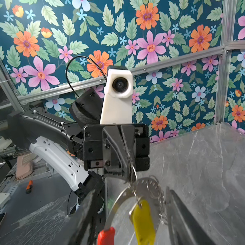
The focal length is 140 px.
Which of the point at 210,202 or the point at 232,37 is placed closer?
the point at 210,202

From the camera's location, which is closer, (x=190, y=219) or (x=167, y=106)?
(x=190, y=219)

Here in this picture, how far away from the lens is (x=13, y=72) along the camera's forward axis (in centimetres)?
60.3

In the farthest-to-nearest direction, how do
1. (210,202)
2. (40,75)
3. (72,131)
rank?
(40,75), (210,202), (72,131)

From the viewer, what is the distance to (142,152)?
0.22 metres

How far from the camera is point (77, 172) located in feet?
1.51

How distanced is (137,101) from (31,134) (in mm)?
495

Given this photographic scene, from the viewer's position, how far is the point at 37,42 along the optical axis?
1.872 feet

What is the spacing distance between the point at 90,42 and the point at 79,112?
0.45 m

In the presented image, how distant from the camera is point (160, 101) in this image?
2.474 ft

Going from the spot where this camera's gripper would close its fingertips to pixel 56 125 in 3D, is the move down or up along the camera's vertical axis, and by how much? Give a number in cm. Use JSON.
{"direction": "up", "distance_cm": 4.1}

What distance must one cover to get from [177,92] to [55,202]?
2.501 ft

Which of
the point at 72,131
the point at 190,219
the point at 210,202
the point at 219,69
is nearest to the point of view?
the point at 190,219

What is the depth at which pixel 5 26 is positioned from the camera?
21.23 inches

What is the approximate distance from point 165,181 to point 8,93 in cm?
73.7

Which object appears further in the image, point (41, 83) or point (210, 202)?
point (41, 83)

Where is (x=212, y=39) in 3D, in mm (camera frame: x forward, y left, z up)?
(651, -455, 391)

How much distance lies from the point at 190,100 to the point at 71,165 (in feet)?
2.27

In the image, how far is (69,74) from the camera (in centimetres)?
63.6

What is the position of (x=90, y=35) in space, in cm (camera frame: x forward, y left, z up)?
(58.4, 13.5, 34.6)

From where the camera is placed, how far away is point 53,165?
0.45 meters

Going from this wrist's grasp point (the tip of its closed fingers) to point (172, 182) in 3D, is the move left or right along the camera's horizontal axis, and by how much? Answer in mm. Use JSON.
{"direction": "right", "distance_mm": 198}

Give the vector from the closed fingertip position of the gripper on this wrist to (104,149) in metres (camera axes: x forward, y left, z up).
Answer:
(0.096, 0.029, 0.013)

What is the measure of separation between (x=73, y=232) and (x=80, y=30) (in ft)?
2.18

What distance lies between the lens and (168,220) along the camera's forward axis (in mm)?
68

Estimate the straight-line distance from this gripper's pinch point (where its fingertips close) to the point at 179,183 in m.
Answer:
0.52

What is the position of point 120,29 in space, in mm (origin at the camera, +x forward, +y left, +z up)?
(588, 4, 380)
